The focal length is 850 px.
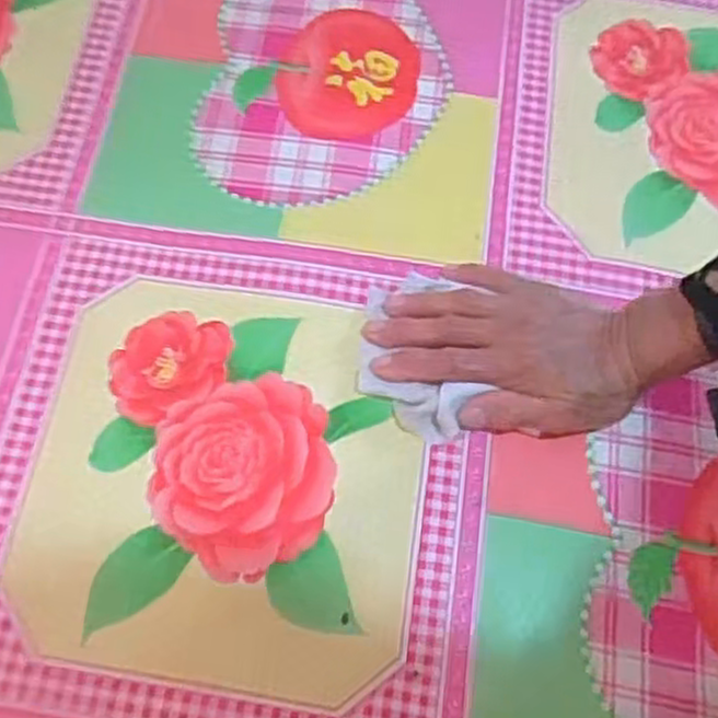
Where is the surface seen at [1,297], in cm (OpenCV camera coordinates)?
(-23.3, -4.0, 54.9)

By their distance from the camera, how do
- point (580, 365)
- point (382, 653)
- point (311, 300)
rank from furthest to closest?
point (311, 300) → point (580, 365) → point (382, 653)

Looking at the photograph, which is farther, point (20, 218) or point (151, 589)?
point (20, 218)

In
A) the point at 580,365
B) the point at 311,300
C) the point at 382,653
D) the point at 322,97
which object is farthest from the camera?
the point at 322,97

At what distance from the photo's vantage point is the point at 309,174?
59.9cm

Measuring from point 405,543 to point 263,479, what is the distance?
0.091 metres

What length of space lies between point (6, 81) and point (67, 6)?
84mm

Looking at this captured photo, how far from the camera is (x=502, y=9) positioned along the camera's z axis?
688mm

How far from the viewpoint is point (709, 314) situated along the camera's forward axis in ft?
1.498

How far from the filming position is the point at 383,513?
1.623 ft

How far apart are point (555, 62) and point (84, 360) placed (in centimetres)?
41.2

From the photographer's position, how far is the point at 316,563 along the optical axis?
479mm

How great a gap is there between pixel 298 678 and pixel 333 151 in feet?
1.167

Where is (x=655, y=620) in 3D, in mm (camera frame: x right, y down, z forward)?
(165, 146, 474)

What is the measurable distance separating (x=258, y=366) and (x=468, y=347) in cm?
13.1

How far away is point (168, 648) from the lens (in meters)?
0.454

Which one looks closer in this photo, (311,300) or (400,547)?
(400,547)

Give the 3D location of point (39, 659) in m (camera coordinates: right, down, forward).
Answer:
(-0.173, 0.163, 0.447)

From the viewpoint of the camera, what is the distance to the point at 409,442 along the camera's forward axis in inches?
20.15

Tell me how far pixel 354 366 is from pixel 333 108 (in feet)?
0.682

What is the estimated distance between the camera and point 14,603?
18.11 inches

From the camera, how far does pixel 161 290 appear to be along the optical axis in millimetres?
558
